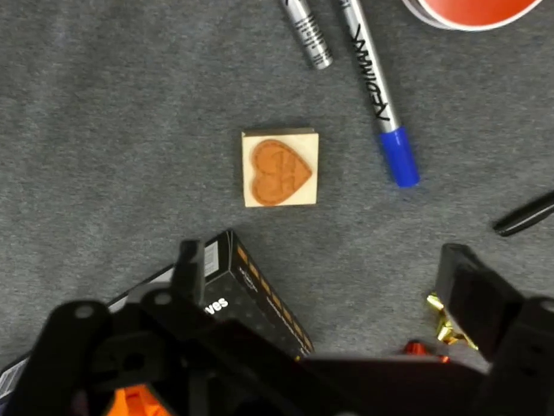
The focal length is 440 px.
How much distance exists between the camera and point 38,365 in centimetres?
8.6

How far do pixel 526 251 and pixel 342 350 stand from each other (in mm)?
178

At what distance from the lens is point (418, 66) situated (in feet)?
1.016

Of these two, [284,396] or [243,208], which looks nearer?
[284,396]

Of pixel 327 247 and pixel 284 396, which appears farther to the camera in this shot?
pixel 327 247

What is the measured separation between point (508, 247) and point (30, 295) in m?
0.395

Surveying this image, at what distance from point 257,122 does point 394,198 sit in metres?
0.124

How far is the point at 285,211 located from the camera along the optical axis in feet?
1.118

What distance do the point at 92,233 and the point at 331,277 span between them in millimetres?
195

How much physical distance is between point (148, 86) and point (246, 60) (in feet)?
0.221

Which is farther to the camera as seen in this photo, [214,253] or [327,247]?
[327,247]

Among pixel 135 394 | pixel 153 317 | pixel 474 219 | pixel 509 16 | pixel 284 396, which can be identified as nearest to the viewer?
pixel 284 396

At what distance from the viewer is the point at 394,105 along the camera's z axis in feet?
1.046

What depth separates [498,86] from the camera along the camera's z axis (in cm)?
32.4

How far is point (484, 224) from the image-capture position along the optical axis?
0.370m

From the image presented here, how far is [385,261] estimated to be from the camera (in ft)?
1.221

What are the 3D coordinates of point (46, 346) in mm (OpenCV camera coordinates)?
(-50, 30, 92)

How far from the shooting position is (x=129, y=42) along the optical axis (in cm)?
27.6

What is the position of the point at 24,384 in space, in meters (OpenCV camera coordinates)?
(-0.048, 0.034, 0.081)

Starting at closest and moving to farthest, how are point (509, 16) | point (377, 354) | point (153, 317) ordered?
point (153, 317), point (509, 16), point (377, 354)

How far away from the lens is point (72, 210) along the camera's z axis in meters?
0.316

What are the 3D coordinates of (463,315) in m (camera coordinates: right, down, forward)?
(0.061, 0.035, 0.148)

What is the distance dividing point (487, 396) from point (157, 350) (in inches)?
2.90
